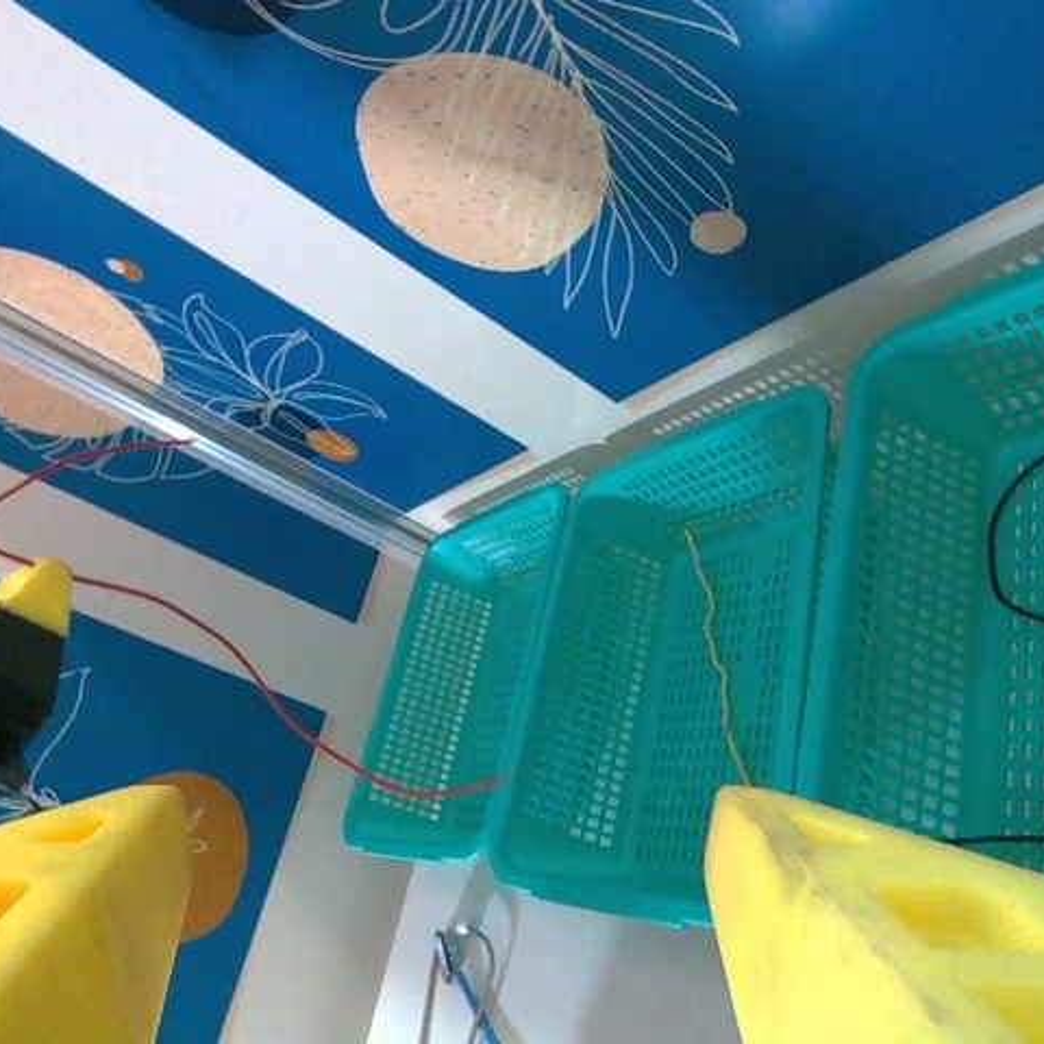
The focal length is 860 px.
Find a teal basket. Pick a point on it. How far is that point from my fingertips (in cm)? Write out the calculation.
Where the fingertips would meet: at (449, 827), depth ≈ 9.4 cm
Teal basket: at (618, 762), depth ≈ 69.2 cm
Forward = object depth − fingertip depth = 69.2 − 9.4 = 59.8 cm
Right of the fingertips ≈ 14.6 cm
Down from the fingertips ≈ 16.1 cm
Straight-line distance = √(forward² + right² + down²) = √(59.8² + 14.6² + 16.1²) = 63.6 cm
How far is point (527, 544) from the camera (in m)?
0.906
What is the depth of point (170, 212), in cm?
67.3
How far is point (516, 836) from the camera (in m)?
0.640
